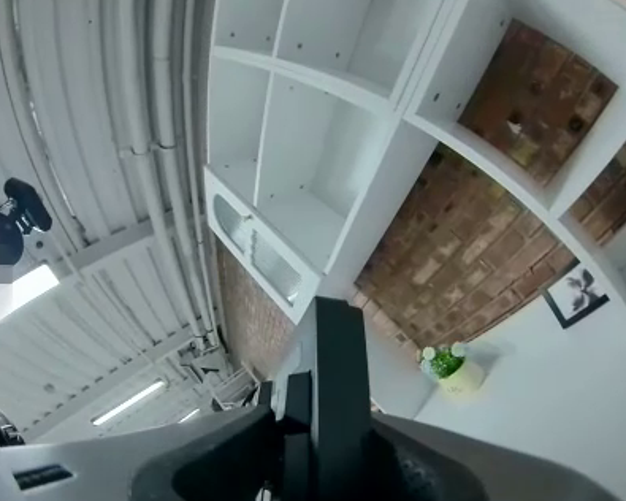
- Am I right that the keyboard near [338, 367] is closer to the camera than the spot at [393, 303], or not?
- yep
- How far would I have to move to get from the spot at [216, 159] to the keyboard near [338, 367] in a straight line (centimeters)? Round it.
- 95 cm
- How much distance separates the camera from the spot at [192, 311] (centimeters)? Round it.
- 236 cm
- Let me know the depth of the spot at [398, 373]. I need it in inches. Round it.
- 30 in
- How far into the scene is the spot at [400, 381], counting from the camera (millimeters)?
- 738 mm
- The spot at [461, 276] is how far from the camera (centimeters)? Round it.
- 65 cm
